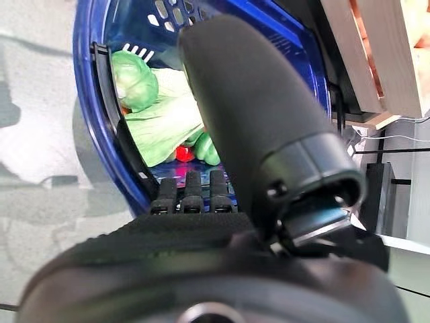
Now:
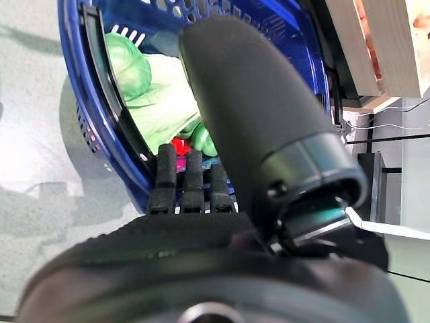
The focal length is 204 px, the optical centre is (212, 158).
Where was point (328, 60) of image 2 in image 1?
[331, 76]
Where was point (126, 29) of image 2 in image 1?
[136, 47]
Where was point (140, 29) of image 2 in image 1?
[150, 47]
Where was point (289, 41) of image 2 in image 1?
[291, 58]
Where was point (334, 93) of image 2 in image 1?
[337, 107]
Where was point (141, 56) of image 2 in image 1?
[149, 72]
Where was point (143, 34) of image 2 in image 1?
[152, 51]
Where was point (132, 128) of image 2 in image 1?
[132, 149]
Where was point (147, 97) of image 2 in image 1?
[153, 110]
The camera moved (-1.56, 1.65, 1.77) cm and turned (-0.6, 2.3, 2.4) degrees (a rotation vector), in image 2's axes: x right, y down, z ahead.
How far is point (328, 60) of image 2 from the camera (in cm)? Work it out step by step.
Same point in image 1: (331, 76)
Lens distortion: small
Corrected for the turn = (331, 76) rotated by (0.6, -2.3, -2.4) degrees = (317, 71)
Shift in x = 317 - 328 = -11 px
Pixels from centre = 317 - 212 = 105 px
Depth = (focal length * move right - pixels from centre * move ahead) / shift = (204 * (-1.56) - 105 * 1.77) / (-11) = (-318.24 - 185.85) / (-11) = -504.09 / (-11) = 45.8 cm
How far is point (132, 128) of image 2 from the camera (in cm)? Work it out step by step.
Same point in image 1: (132, 149)
Lens distortion: small
Corrected for the turn = (132, 149) rotated by (0.6, -2.3, -2.4) degrees = (122, 150)
Shift in y = 150 - 128 = 22 px
Pixels from centre = 150 - 158 = -8 px
Depth = (focal length * move down - pixels from centre * move ahead) / shift = (204 * 1.65 - (-8) * 1.77) / 22 = (336.6 - (-14.16)) / 22 = 350.76 / 22 = 15.9 cm
